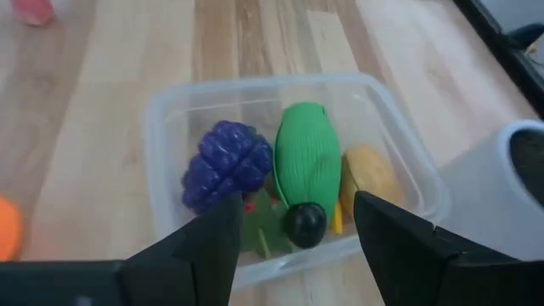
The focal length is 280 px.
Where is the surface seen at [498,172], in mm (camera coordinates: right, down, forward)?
(137, 11, 167)

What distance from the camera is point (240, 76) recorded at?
26.1 centimetres

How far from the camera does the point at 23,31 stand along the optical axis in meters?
0.23

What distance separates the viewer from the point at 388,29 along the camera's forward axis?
362 mm

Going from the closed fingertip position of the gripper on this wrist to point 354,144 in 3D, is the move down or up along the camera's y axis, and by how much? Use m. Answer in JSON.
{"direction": "up", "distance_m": 0.027}

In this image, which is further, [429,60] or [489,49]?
[489,49]

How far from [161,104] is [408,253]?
14.9 cm

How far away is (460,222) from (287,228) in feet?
0.42

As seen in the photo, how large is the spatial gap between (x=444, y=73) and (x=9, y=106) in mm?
430

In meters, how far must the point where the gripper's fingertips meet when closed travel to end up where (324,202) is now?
0.06

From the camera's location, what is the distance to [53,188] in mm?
176

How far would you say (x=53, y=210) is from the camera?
0.555 ft

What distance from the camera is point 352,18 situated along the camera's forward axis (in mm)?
356

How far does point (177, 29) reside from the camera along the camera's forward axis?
27.6cm

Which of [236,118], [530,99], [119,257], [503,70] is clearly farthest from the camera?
[503,70]

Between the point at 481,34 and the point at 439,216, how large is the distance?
1.256ft

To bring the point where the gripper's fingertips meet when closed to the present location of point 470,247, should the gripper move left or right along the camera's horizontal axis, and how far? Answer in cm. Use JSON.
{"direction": "right", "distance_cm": 3.4}

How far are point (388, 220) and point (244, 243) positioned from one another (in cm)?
9.9

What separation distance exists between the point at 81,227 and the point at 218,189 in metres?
0.09

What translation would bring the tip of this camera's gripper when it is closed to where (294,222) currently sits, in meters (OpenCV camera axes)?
(0.001, 0.019, 0.043)

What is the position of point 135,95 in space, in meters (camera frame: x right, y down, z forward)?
(-0.113, -0.048, 0.225)

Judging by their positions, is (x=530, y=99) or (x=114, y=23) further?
(x=530, y=99)

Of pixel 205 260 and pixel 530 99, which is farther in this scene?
pixel 530 99

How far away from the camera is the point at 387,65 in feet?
1.05

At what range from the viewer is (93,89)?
22.0cm

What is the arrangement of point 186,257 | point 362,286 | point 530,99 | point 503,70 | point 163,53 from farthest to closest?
point 503,70
point 530,99
point 163,53
point 362,286
point 186,257

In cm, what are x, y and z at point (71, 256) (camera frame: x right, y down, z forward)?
(-11.7, 5.9, 15.9)
